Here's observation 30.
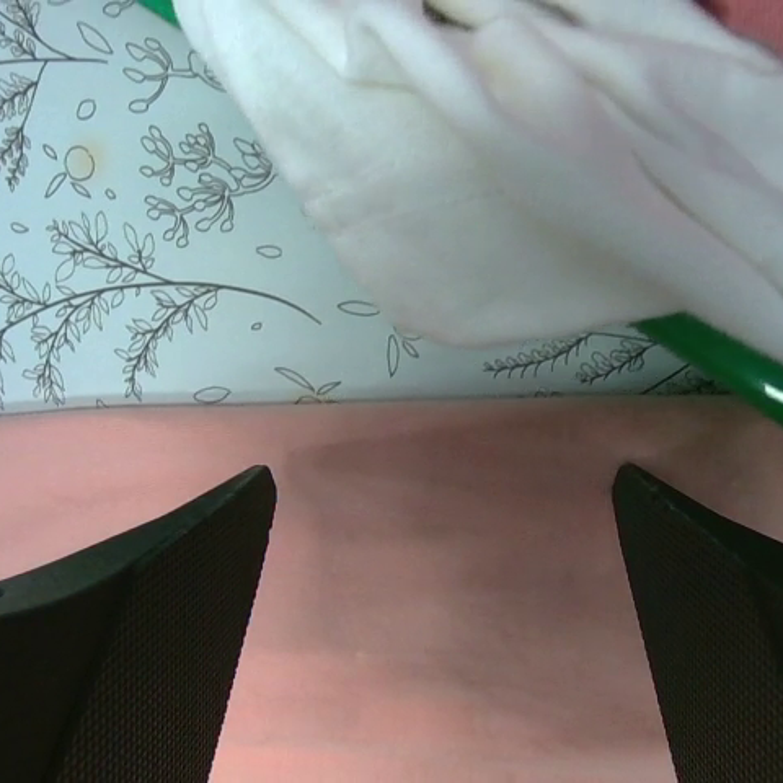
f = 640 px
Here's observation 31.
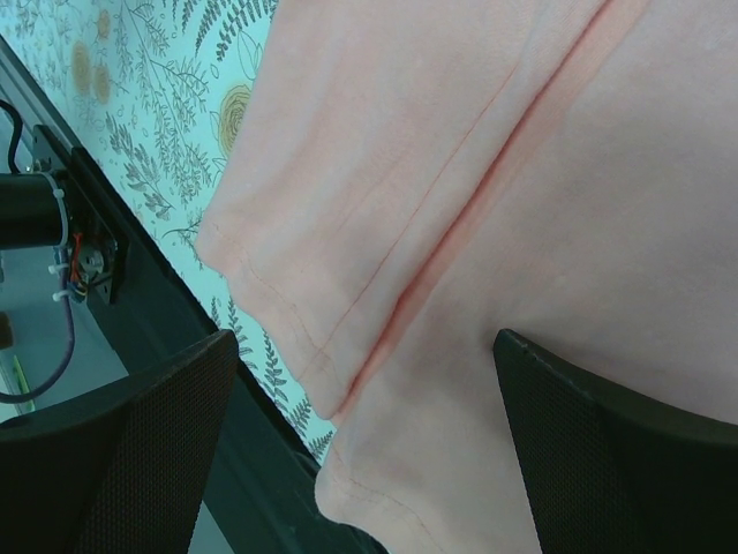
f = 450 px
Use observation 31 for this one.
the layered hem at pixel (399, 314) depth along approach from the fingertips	2.5 cm.
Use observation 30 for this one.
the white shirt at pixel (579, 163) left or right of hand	Right.
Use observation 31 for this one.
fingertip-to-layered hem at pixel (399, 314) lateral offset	1.3 cm right.
